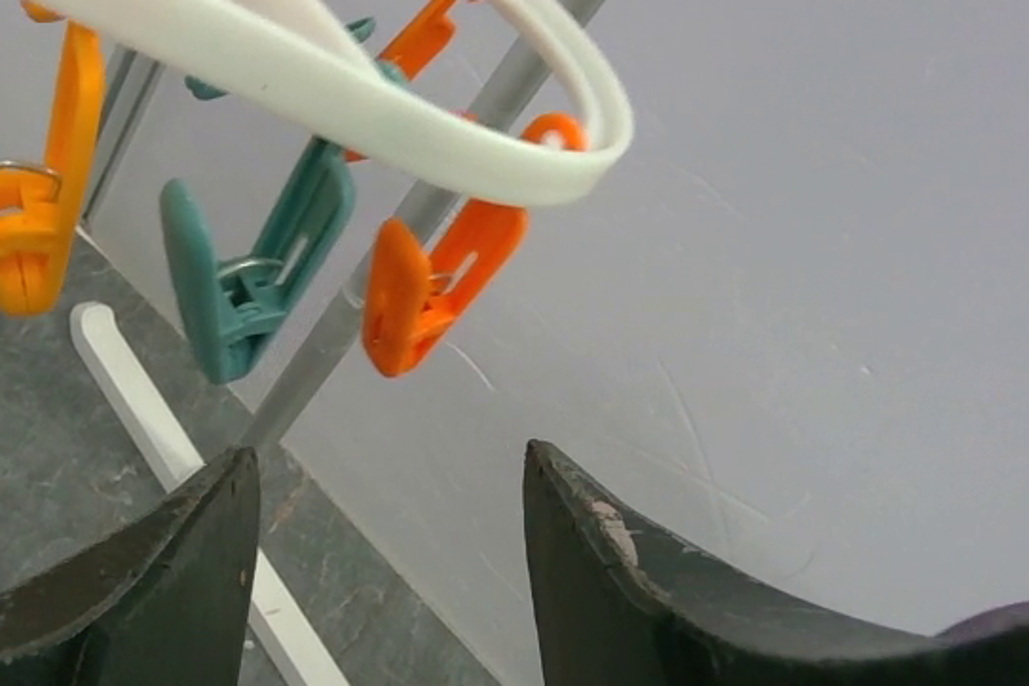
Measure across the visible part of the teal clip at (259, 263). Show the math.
True span ≈ 3.0 cm
Edges: (175, 288), (334, 242)
Span in the image = sqrt((334 - 175)^2 + (288 - 242)^2) = 166 px
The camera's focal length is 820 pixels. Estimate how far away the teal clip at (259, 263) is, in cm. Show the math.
Depth = focal length * true span / span in the image = 820 * 3.0 / 166 = 14.8 cm
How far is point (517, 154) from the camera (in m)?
0.133
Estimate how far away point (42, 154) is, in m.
0.678
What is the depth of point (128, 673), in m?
0.076
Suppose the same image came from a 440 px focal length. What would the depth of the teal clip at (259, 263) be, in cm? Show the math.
Depth = focal length * true span / span in the image = 440 * 3.0 / 166 = 8.0 cm
